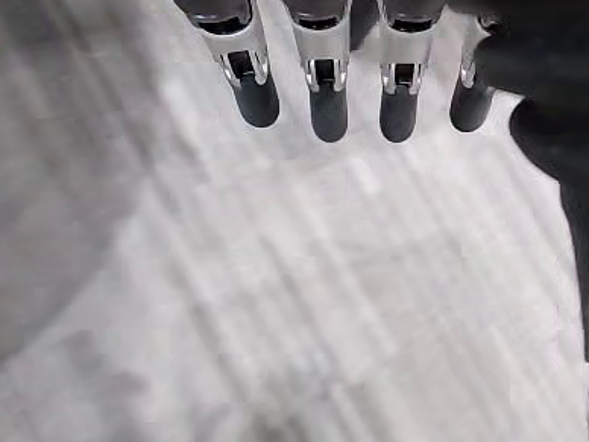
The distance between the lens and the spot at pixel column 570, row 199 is 3.0 inches.
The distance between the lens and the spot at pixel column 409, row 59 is 6.0 inches.
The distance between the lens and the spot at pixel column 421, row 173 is 23.4 inches.
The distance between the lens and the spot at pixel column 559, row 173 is 2.9 inches.
